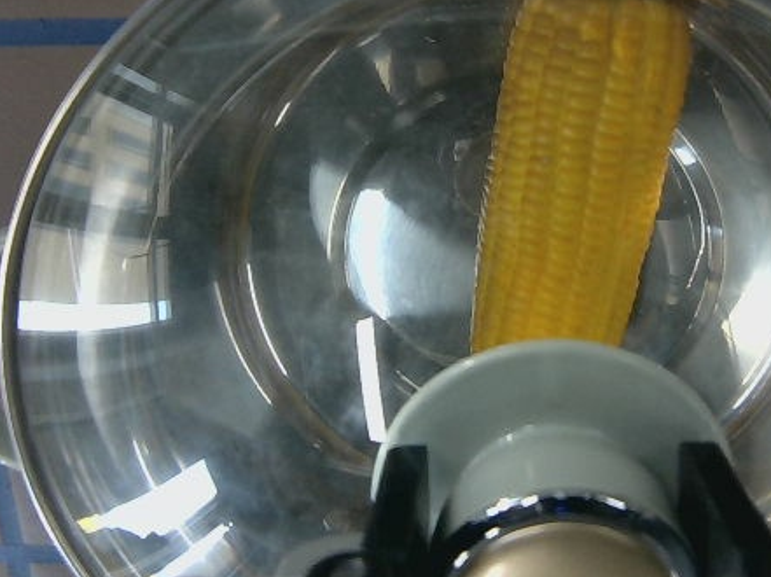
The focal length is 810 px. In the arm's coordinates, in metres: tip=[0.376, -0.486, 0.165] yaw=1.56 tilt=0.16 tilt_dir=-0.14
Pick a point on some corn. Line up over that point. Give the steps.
Corn: at (584, 172)
Going straight down, the gripper lands at: (539, 334)
Gap right in the image ≈ 0.011 m
Gap up in the image ≈ 0.048 m
Image right, in the arm's axes = (cos(yaw), sin(yaw)) = (cos(1.56), sin(1.56)) = (0.011, 1.000)
Image up, in the arm's axes = (-sin(yaw), cos(yaw)) = (-1.000, 0.011)
Move = gap right * image right + gap up * image up = 0.011 * (0.011, 1.000) + 0.048 * (-1.000, 0.011) = (-0.048, 0.012) m
Target = tip + move = (0.376, -0.486) + (-0.048, 0.012) = (0.328, -0.474) m
Length of the move = sqrt((-0.048)^2 + 0.012^2) = 0.049 m
Lined up already (within 0.02 m)? 0.049 >= 0.02, so no
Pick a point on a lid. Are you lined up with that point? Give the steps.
Lid: at (243, 224)
Going straight down, the gripper lands at: (539, 334)
Gap right in the image ≈ -0.086 m
Gap up in the image ≈ 0.030 m
Image right, in the arm's axes = (cos(yaw), sin(yaw)) = (cos(1.56), sin(1.56)) = (0.011, 1.000)
Image up, in the arm's axes = (-sin(yaw), cos(yaw)) = (-1.000, 0.011)
Move = gap right * image right + gap up * image up = -0.086 * (0.011, 1.000) + 0.030 * (-1.000, 0.011) = (-0.031, -0.086) m
Target = tip + move = (0.376, -0.486) + (-0.031, -0.086) = (0.345, -0.572) m
Length of the move = sqrt((-0.031)^2 + (-0.086)^2) = 0.091 m
Lined up (within 0.02 m)? 0.091 >= 0.02, so no
